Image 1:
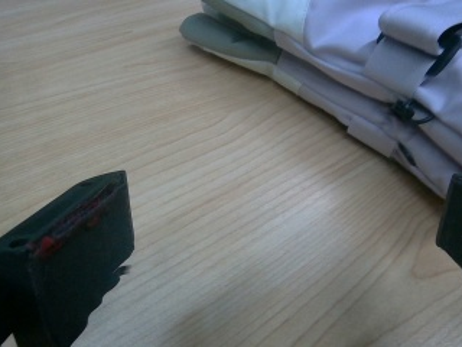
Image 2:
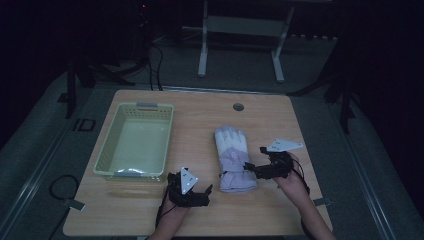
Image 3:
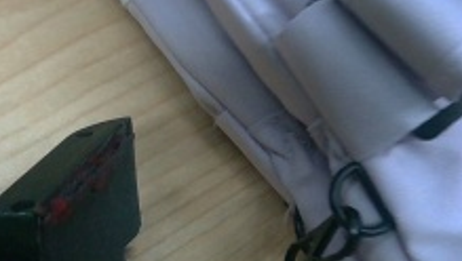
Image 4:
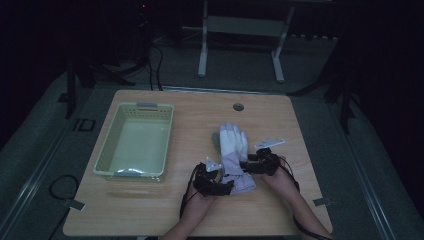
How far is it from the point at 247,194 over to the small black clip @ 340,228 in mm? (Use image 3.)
Around 38 mm.
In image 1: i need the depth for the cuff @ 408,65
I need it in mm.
The cuff @ 408,65 sits about 119 mm away.
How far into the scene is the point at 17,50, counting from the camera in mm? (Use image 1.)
263 mm from the camera.
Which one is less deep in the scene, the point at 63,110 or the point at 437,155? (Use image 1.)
The point at 437,155 sits closer.
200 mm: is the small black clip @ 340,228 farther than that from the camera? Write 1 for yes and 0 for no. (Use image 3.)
0
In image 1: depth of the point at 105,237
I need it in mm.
It's 76 mm away.
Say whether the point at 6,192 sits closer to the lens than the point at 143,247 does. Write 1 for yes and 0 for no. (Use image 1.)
0
